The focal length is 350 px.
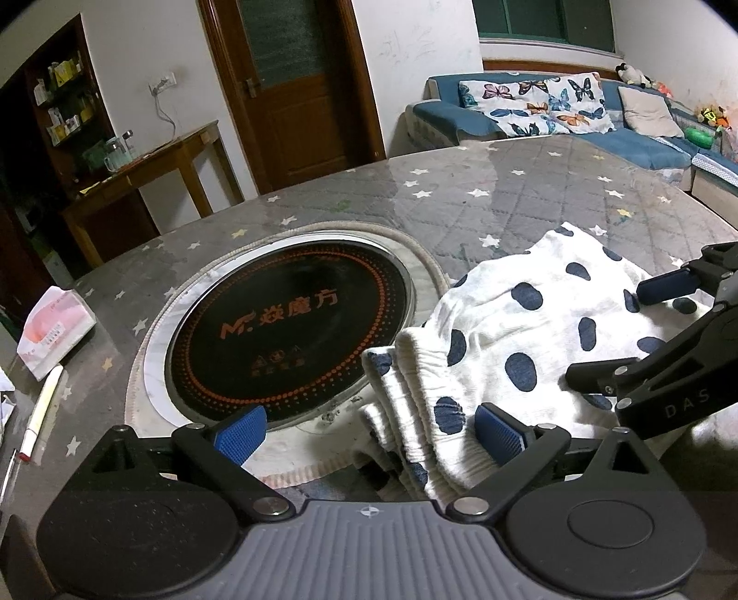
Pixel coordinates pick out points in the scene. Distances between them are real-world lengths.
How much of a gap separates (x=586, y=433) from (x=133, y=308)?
18.88 inches

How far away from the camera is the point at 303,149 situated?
213.5 centimetres

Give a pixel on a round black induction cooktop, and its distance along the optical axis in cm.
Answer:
(290, 336), 27.0 cm

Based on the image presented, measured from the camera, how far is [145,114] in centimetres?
151.5

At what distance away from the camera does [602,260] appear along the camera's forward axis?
0.222m

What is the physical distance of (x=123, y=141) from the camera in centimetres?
137.5

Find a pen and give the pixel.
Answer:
(41, 410)

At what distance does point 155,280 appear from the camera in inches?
15.96

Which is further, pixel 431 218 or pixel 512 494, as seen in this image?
pixel 431 218

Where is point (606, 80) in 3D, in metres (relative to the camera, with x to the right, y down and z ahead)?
(1.818, -1.892, 1.650)

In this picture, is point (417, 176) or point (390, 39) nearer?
point (417, 176)

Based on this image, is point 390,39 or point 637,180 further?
point 390,39

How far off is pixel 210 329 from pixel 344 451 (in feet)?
0.629

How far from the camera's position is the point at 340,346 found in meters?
0.251

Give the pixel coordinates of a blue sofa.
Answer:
(642, 149)

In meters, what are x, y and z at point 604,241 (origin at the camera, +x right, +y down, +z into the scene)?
(0.233, -0.083, 0.277)

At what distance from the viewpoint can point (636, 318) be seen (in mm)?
184

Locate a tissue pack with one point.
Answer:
[55,333]

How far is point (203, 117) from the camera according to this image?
1.653 m

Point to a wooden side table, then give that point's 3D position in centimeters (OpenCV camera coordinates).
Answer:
(152, 170), at (-95.3, -67.1, 115.9)

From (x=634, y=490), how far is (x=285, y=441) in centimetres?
18.9

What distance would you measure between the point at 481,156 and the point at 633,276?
364mm
